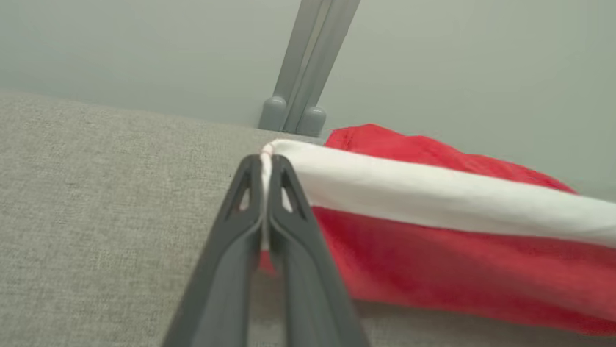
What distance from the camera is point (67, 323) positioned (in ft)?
0.428

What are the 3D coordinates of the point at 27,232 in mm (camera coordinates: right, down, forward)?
(-129, 28, 150)

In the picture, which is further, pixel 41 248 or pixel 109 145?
pixel 109 145

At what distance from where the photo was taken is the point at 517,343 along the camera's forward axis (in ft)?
0.666

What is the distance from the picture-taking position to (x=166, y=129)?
250 millimetres

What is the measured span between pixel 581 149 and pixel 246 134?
81.0cm

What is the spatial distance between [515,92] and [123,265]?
2.315 feet

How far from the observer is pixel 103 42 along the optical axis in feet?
1.524

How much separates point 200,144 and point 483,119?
606mm

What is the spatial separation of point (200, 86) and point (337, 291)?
21.07 inches

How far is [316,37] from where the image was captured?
53.4cm

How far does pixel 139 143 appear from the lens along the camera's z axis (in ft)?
0.732

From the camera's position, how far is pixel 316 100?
60.2cm

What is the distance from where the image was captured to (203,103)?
1.863 feet

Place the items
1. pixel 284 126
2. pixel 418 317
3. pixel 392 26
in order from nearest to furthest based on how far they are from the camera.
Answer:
pixel 418 317
pixel 392 26
pixel 284 126

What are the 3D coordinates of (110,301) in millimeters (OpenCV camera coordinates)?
(-82, 54, 143)

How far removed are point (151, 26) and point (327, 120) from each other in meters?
0.324

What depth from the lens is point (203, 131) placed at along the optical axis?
0.265 metres

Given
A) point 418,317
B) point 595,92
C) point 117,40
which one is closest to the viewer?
point 418,317

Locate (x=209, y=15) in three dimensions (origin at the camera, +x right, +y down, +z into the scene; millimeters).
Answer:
(-137, -223, 476)

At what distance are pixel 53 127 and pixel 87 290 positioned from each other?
0.126 metres

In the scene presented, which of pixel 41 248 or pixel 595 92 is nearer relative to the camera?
pixel 41 248

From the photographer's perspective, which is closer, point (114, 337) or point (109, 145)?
point (114, 337)
